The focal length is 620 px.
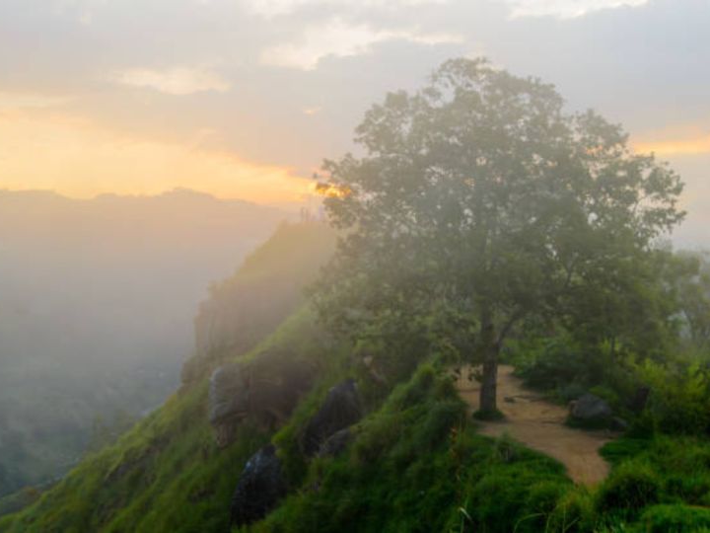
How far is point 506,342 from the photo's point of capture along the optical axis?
82.6 ft

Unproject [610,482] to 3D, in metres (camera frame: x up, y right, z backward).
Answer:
(-3.43, 4.07, -10.02)

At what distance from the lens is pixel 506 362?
24.6 m

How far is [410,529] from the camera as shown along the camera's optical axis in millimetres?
13195

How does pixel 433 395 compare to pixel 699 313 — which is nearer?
pixel 433 395

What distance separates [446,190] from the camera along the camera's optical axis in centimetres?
1559

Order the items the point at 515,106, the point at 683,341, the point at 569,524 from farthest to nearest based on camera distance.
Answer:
the point at 683,341 > the point at 515,106 > the point at 569,524

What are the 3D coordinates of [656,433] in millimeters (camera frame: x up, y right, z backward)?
(-3624, 6525, -13687)

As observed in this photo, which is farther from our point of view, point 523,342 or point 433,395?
point 523,342

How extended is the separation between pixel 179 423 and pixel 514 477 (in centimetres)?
2479

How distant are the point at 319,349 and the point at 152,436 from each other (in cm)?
1268

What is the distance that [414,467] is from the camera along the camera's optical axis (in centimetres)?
1488

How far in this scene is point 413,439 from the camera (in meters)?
16.0

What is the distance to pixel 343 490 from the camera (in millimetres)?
16265

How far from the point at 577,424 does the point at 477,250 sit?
5.26m

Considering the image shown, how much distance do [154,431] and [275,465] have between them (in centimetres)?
1631

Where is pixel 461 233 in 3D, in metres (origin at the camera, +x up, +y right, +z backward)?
(0.83, 2.65, -15.64)

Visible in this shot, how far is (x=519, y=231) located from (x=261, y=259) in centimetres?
3659

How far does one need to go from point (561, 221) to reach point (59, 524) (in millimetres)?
29133

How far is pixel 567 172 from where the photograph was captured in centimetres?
1547

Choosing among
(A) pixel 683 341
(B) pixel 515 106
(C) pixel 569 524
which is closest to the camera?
(C) pixel 569 524

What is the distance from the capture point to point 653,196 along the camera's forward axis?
53.0 feet

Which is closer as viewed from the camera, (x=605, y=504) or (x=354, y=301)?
(x=605, y=504)
